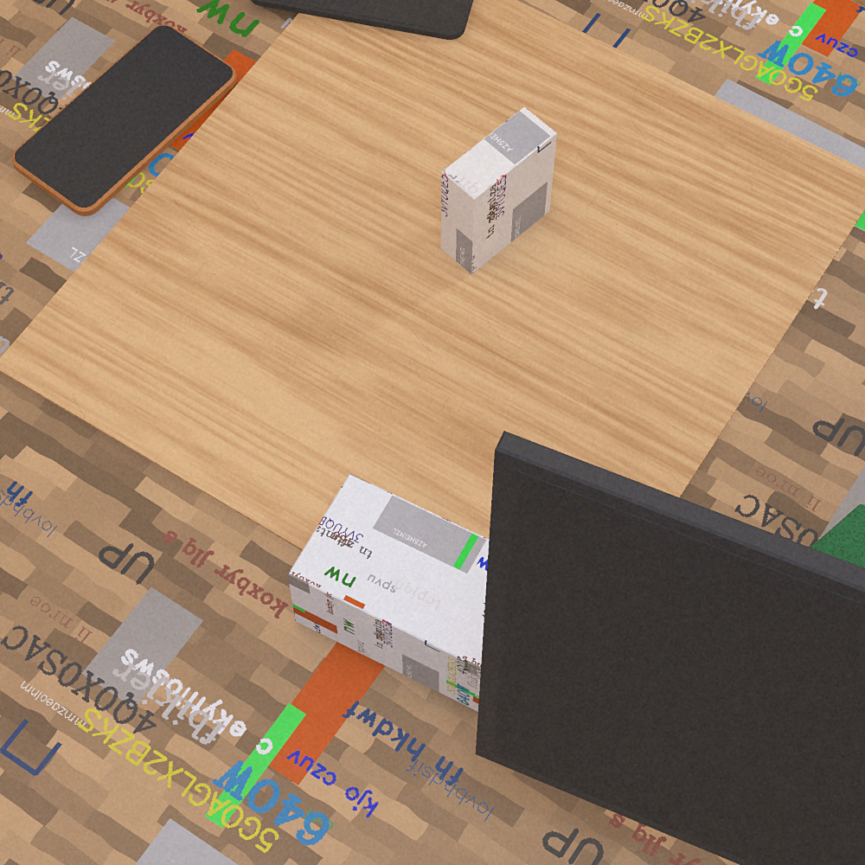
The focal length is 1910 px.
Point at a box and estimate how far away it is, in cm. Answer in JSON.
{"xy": [397, 588], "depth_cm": 102.4}
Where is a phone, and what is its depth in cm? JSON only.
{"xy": [124, 119], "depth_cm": 124.7}
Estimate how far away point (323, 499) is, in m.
1.123
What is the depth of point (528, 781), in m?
1.043
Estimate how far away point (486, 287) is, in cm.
119.3
